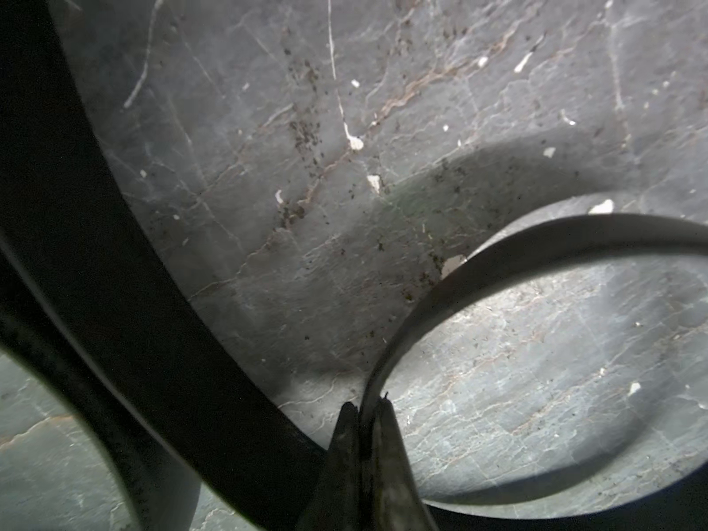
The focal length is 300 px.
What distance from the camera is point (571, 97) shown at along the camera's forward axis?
84 mm

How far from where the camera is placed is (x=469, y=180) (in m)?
0.091

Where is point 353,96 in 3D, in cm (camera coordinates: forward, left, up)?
(8.5, 0.0, 4.6)

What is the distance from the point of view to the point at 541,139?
0.087 m

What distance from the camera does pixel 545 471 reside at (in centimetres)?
12.5

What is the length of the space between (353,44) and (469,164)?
0.153 ft

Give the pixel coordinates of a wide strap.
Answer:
(126, 276)

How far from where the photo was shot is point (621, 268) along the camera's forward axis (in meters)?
0.099

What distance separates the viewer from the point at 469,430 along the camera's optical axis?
119 mm

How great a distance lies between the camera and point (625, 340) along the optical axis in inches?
4.18

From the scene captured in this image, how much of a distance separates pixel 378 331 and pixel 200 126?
0.271 ft

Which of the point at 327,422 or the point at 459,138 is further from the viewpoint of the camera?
the point at 327,422

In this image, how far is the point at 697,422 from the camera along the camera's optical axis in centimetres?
11.7

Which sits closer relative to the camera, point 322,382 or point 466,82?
point 466,82

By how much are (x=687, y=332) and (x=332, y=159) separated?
0.142m

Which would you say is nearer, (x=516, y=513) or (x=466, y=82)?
(x=466, y=82)

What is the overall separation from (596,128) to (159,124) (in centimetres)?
13.0

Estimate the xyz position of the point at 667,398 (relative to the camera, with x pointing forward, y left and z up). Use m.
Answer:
(0.114, -0.125, -0.050)
